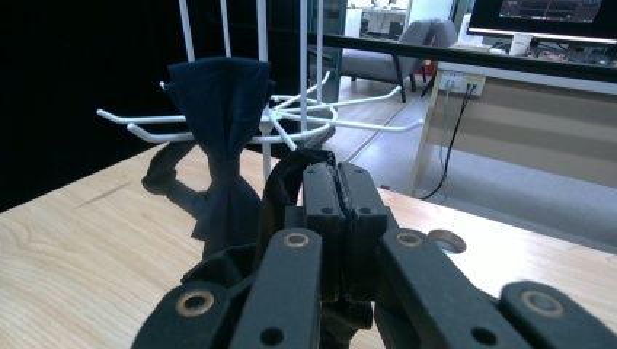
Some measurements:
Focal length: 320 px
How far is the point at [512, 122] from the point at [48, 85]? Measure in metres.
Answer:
1.681m.
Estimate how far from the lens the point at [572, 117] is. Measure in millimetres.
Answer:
1188mm.
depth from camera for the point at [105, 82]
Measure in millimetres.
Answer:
1136mm.
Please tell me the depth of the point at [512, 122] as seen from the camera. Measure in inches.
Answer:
50.5in.
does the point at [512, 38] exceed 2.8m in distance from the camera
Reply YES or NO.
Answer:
NO.
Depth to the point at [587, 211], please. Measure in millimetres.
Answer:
1590mm.
